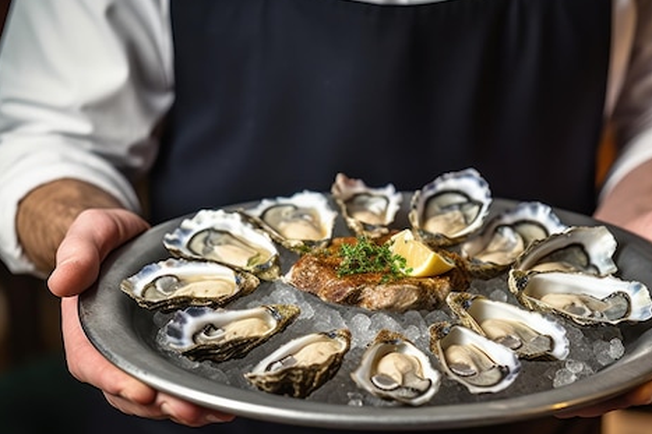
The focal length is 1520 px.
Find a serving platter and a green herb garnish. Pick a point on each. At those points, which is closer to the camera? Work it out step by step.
Serving platter: pixel (342, 394), depth: about 89.1 cm
Green herb garnish: pixel (372, 260), depth: about 100.6 cm
Depths: 89.1 < 100.6
Closer: serving platter
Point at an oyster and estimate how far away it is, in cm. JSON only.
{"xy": [582, 296], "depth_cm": 100.9}
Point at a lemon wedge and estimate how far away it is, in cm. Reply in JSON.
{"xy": [419, 256], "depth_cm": 99.5}
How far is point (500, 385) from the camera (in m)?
0.88
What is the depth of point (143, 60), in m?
1.19
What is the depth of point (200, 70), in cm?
117.6
